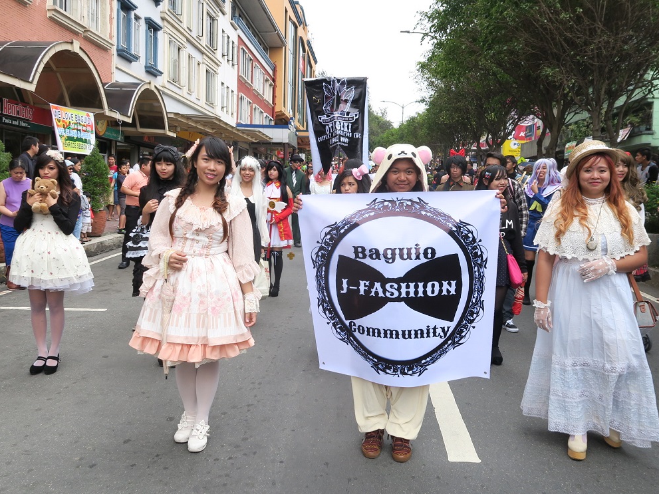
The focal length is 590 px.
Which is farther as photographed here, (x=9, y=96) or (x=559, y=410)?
(x=9, y=96)

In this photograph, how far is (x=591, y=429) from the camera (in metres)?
3.52

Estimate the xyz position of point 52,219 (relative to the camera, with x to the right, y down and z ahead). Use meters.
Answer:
(-2.28, -0.23, 4.91)

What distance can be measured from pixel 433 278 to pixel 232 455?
155 cm

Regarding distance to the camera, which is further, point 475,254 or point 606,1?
point 606,1

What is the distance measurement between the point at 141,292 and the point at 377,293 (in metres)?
1.41

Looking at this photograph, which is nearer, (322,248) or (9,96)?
(322,248)

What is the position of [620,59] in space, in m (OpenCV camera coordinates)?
(7.93, -5.12, 15.94)

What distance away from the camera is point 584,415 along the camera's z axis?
11.4 ft

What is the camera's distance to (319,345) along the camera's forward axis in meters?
3.46

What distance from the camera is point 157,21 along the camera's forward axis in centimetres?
2432

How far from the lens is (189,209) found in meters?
3.44

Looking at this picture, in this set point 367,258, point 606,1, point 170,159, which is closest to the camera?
point 367,258

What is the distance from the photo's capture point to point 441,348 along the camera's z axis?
10.8ft

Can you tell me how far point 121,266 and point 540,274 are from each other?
26.8 ft

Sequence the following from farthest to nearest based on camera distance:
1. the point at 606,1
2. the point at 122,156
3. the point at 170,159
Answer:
1. the point at 122,156
2. the point at 606,1
3. the point at 170,159

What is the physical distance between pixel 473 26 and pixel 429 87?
22422 millimetres

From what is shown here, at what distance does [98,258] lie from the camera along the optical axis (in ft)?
37.5

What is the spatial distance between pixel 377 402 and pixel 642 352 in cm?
156

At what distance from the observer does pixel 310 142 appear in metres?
8.53

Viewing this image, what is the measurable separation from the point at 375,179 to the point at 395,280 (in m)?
0.68

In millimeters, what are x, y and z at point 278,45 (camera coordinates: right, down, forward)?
(-4411, -17613, 51632)

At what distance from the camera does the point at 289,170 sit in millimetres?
14844
